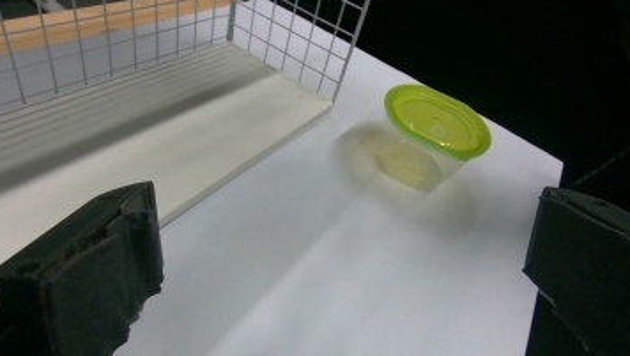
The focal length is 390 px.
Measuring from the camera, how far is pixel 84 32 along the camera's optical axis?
40.9 centimetres

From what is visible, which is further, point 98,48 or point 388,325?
point 98,48

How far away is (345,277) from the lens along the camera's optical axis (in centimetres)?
27.7

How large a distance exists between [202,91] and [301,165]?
0.120 m

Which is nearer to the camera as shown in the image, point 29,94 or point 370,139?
point 29,94

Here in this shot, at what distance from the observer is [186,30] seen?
1.548 ft

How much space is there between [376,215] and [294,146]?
0.102 metres

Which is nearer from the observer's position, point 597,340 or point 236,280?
point 597,340

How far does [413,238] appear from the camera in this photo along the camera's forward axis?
0.324 meters

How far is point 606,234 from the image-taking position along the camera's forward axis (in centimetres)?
7.1

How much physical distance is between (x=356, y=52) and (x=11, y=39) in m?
0.405

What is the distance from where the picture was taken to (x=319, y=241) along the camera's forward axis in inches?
11.61

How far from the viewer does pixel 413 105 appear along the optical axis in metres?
0.365

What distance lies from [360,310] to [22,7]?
1.835 meters

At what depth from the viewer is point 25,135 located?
0.271 metres

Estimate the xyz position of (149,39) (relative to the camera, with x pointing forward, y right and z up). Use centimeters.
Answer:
(43.4, -18.8, 15.7)

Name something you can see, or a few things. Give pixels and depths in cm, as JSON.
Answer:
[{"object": "tub", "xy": [432, 137], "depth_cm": 33.1}]

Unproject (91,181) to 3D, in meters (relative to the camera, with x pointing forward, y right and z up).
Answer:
(0.259, -0.153, -0.002)
